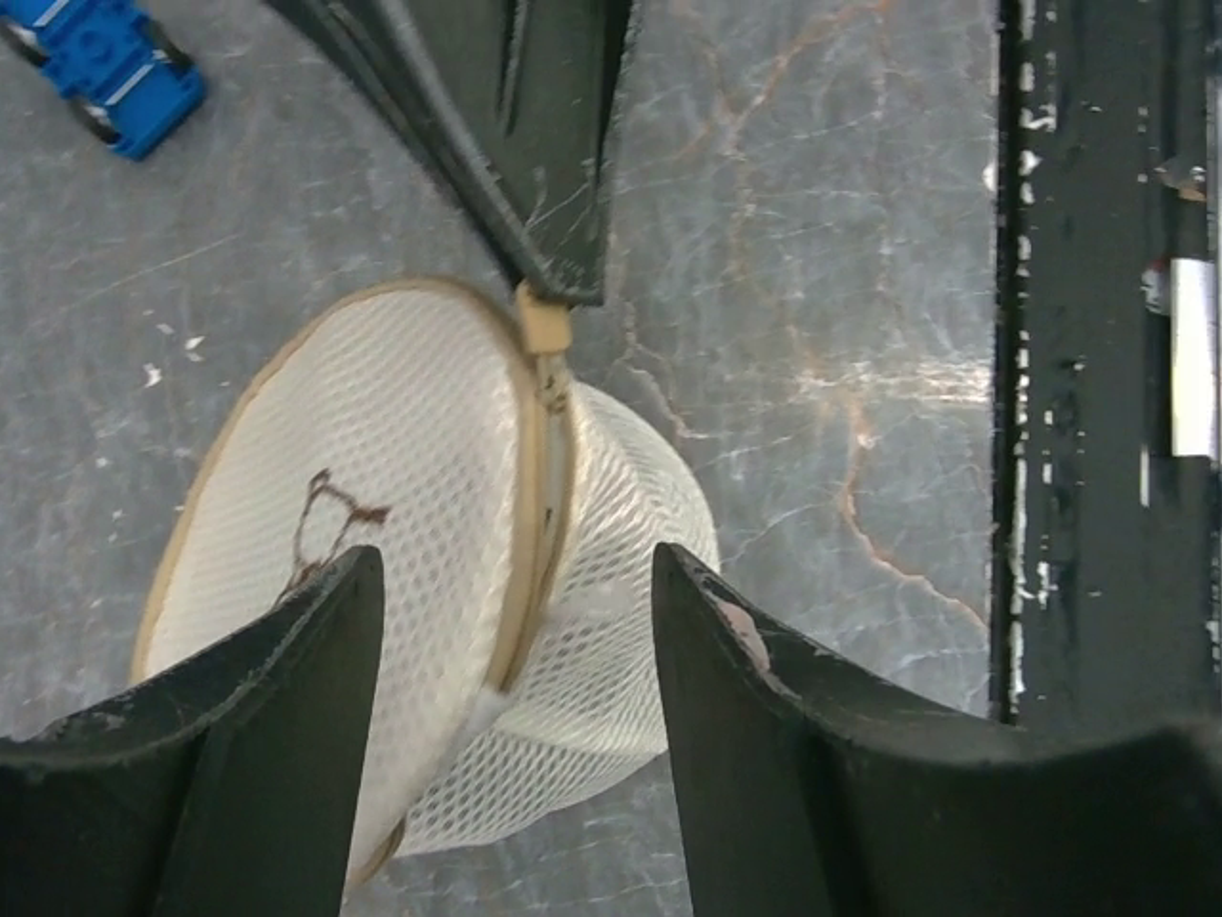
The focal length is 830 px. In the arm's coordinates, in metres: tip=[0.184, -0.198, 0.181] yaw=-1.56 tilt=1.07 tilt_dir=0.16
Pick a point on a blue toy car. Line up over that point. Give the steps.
Blue toy car: at (121, 71)
Going straight down, the gripper lands at: (533, 566)
Gap right in the image ≈ -0.228 m
Gap up in the image ≈ 0.237 m
Image right, in the arm's axes = (cos(yaw), sin(yaw)) = (cos(-1.56), sin(-1.56)) = (0.011, -1.000)
Image up, in the arm's axes = (-sin(yaw), cos(yaw)) = (1.000, 0.011)
Move = gap right * image right + gap up * image up = -0.228 * (0.011, -1.000) + 0.237 * (1.000, 0.011) = (0.234, 0.231) m
Goal = tip + move = (0.184, -0.198) + (0.234, 0.231) = (0.418, 0.033) m
Distance to move = sqrt(0.234^2 + 0.231^2) = 0.329 m
Lined up before the move (within 0.02 m)? 0.329 >= 0.02, so no
